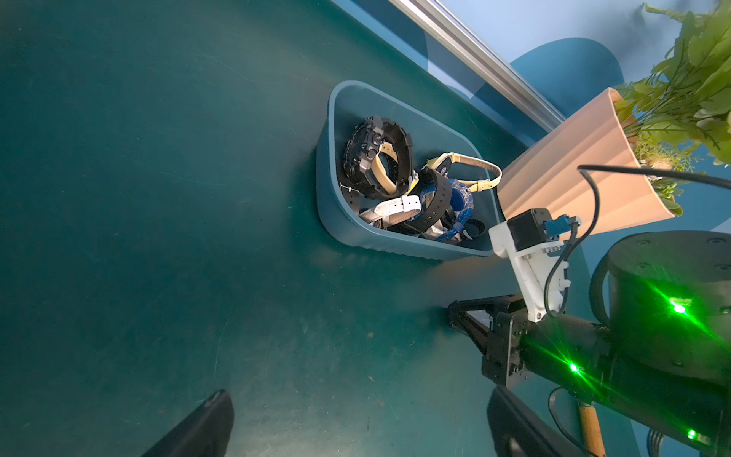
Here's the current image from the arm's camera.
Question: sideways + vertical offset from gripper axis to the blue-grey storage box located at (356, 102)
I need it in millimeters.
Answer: In the gripper's own frame, pointing the fingers straight at the blue-grey storage box located at (356, 102) calls for a shift of 6 millimeters to the left and 87 millimeters up.

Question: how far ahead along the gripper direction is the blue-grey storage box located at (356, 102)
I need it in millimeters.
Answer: Only counting the approach direction, the blue-grey storage box located at (356, 102) is forward of the fingertip plane by 242 millimeters.

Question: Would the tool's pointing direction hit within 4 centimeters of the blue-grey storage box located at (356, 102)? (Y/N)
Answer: N

